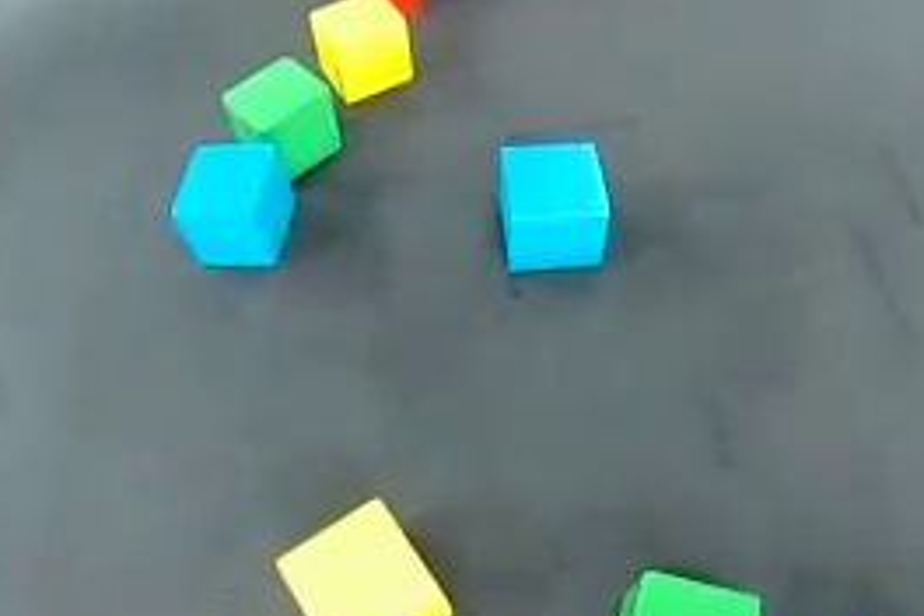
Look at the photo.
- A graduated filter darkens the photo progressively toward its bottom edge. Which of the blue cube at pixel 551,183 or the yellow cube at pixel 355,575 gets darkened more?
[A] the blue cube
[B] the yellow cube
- B
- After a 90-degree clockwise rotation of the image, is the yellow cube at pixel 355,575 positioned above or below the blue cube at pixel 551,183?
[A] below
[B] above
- B
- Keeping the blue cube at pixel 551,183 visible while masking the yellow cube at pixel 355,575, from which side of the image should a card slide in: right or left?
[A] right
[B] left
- B
